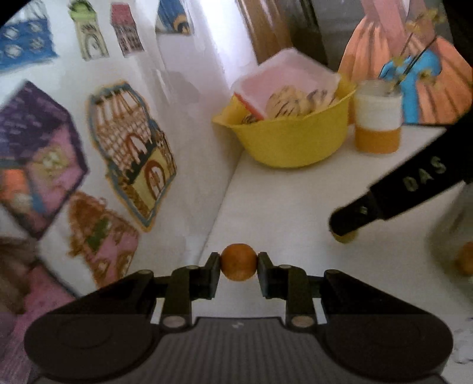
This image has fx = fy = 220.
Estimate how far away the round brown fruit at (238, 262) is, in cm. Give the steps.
Real size ≈ 2.4 cm
Edges: (238, 243), (238, 281)
Size in pixels = 281 − 243 = 38 px
Distance from the camera = focal length × real size / size in pixels = 220 × 2.4 / 38 = 13.9 cm
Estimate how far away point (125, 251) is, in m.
0.122
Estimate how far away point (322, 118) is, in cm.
22.4
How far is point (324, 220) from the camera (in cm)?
21.8
